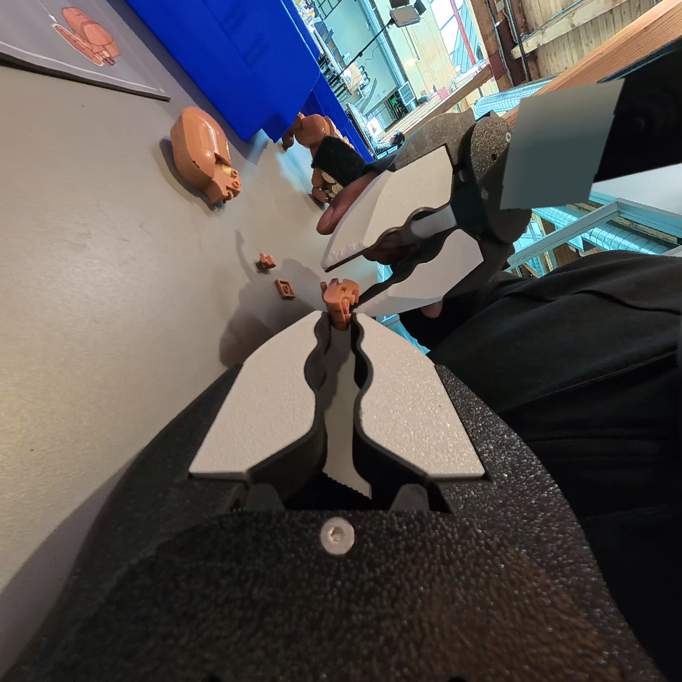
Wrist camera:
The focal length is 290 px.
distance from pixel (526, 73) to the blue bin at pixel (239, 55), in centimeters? I'd say 593.5 centimeters.
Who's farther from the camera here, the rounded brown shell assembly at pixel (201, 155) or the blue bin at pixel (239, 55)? The blue bin is deeper.
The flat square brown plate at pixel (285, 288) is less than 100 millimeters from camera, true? No.
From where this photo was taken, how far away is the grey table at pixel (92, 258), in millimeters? It's 122 millimeters away.
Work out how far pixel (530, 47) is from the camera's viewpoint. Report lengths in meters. Pixel (530, 47) sits about 3.929 meters away.
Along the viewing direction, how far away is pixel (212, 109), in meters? Roughly 0.278 meters.
